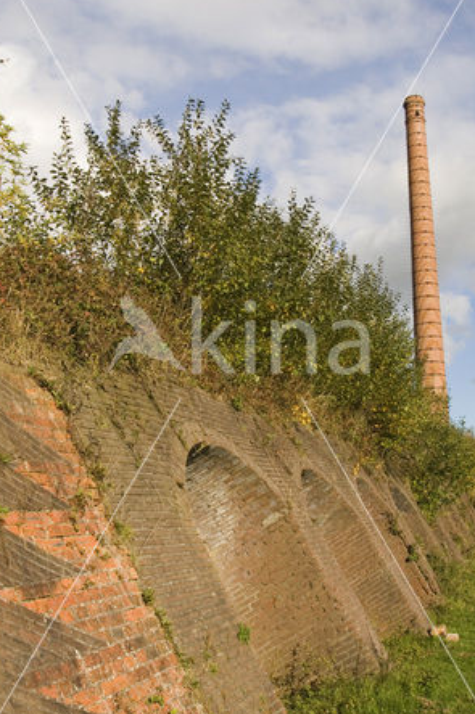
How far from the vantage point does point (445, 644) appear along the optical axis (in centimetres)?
1152

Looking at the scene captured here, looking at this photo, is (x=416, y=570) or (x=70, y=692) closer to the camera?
(x=70, y=692)

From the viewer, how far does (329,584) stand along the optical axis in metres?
9.51

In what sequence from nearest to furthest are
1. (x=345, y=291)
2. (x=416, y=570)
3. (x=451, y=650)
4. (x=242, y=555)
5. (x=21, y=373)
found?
(x=21, y=373) < (x=242, y=555) < (x=451, y=650) < (x=416, y=570) < (x=345, y=291)

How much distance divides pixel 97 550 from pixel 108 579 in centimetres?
22

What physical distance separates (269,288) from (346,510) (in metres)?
4.16

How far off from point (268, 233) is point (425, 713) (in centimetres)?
845

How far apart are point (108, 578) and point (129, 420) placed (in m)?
1.89

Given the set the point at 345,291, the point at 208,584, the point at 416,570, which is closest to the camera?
the point at 208,584

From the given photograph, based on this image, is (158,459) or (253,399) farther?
(253,399)

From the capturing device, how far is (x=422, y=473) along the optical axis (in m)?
21.9

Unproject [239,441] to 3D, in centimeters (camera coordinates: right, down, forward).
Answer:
(2, 111, 947)

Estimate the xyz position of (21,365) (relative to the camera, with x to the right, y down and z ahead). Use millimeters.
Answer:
(-1749, 69, 5817)

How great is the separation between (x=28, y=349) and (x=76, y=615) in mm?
2335

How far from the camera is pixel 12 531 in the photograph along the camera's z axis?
4530mm

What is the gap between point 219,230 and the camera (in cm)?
1052

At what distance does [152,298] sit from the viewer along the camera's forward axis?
363 inches

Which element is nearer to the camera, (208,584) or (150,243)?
(208,584)

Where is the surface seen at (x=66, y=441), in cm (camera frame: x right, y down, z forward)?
(-136, 67, 572)

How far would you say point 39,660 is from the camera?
163 inches

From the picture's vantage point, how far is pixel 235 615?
6.95m

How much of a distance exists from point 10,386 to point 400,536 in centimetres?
1211

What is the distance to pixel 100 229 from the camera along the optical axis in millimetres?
10376
